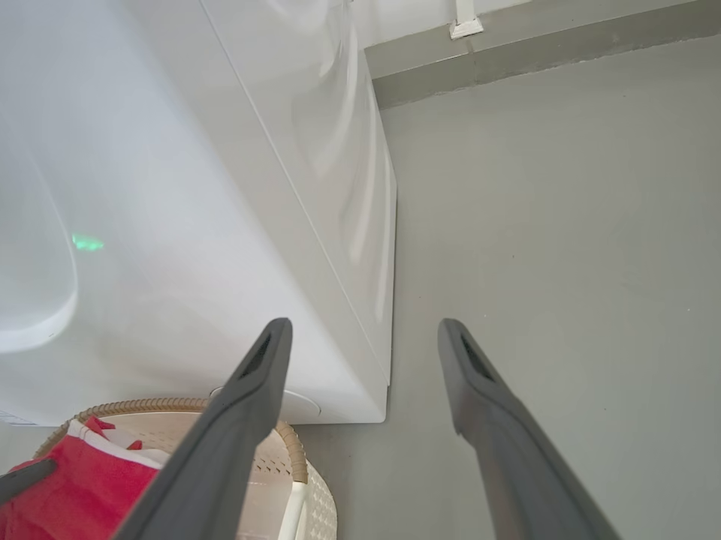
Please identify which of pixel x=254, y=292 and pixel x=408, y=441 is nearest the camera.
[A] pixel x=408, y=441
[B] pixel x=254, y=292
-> B
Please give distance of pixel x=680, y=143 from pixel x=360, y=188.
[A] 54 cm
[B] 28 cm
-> A
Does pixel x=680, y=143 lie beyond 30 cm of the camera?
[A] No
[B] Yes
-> B
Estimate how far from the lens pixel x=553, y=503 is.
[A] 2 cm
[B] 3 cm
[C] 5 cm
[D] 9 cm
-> C
